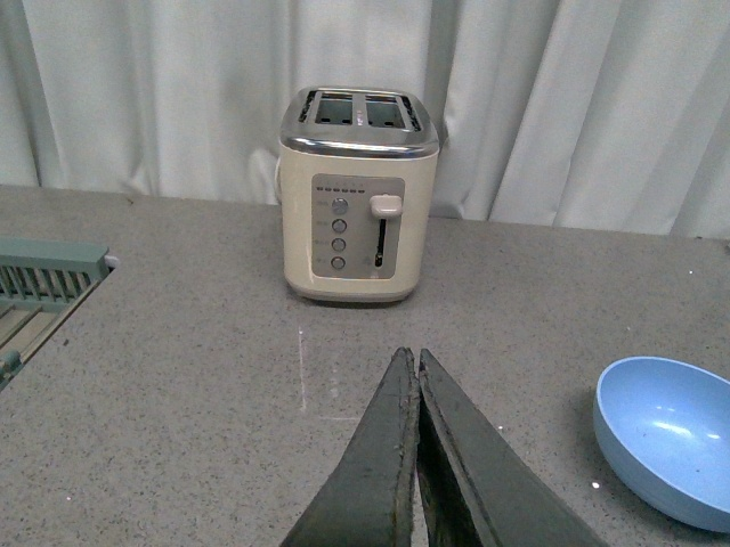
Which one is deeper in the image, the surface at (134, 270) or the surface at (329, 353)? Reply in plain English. It would be the surface at (134, 270).
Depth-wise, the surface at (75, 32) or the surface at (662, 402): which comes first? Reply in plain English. The surface at (662, 402) is closer.
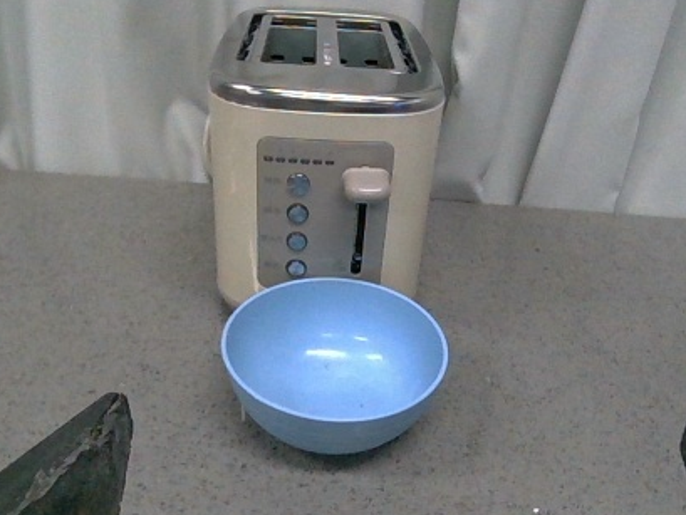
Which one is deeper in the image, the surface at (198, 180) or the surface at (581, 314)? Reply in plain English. It would be the surface at (198, 180).
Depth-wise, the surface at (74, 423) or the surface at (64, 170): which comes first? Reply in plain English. The surface at (74, 423) is closer.
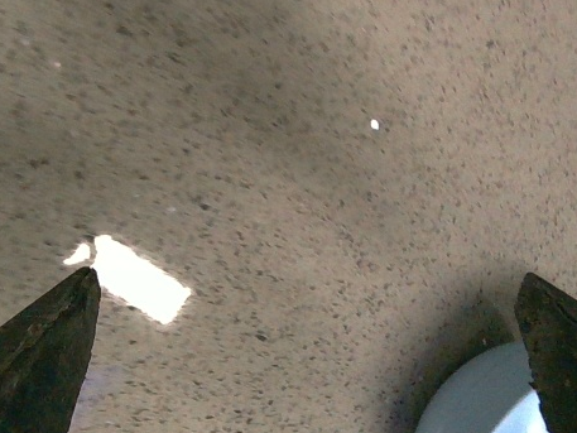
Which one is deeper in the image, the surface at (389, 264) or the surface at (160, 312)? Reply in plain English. It would be the surface at (389, 264).
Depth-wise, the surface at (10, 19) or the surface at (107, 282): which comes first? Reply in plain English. The surface at (10, 19) is closer.
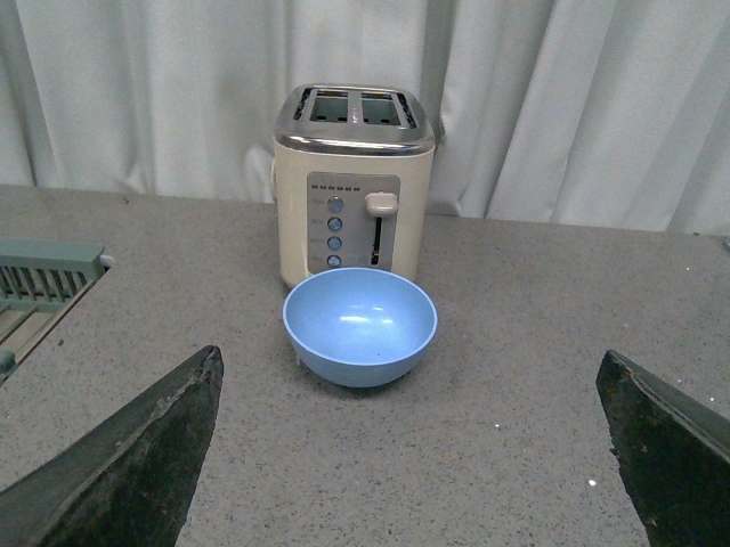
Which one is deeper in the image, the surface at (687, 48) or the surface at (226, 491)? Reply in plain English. It would be the surface at (687, 48).
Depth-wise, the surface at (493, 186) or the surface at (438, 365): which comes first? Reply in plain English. The surface at (438, 365) is closer.
